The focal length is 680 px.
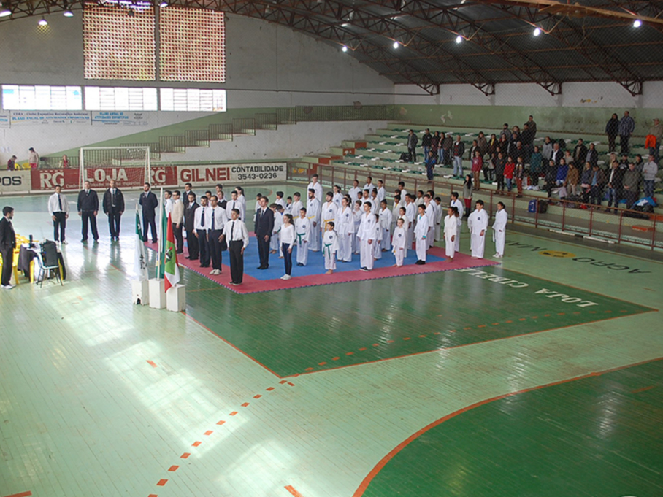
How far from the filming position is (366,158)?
4183 centimetres

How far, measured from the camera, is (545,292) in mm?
16774

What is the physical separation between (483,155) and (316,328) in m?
21.1

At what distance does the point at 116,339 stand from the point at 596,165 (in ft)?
66.2

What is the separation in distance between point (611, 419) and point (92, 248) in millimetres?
15951

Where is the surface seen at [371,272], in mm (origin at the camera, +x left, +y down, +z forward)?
(-1083, 656, 18618)

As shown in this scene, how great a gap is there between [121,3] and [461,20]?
60.0ft

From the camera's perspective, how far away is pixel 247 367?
11599 mm

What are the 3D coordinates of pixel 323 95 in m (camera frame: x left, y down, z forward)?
(0.56, -10.13, 45.37)

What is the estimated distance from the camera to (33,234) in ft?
74.3

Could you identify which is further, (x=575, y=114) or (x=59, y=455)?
(x=575, y=114)

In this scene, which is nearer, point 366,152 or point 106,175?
point 106,175

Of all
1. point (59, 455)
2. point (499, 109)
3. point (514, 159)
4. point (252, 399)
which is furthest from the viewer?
point (499, 109)

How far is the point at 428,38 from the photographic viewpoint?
36.5m

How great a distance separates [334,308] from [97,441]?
710 centimetres

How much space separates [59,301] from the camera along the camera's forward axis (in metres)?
15.3

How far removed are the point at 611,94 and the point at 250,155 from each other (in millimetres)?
21349

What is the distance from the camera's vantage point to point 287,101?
44.3m

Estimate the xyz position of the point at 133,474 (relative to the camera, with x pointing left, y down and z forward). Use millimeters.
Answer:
(2352, 2695, 8123)

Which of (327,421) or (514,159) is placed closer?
(327,421)

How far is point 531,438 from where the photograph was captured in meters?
9.27

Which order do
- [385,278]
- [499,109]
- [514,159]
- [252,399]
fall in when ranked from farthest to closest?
[499,109], [514,159], [385,278], [252,399]

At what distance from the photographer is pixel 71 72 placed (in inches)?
1476
